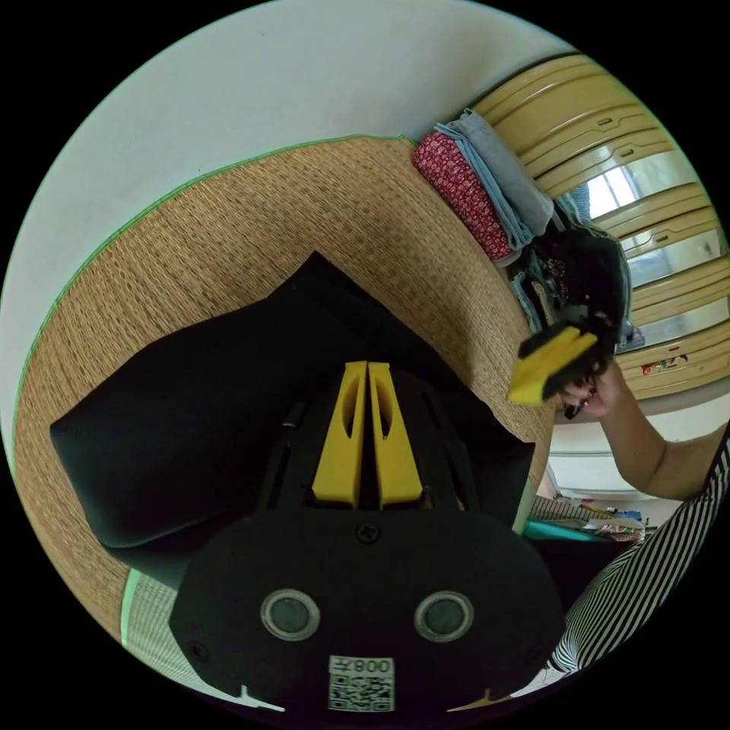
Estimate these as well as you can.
Depth estimate for pixel (507, 258), please. Answer in cm.
roughly 48.0 centimetres
How distant is pixel (418, 200) from pixel (315, 234)? Answer in cm.
roughly 31.7 centimetres
which one is more distant pixel (418, 200) or pixel (393, 257)
pixel (418, 200)
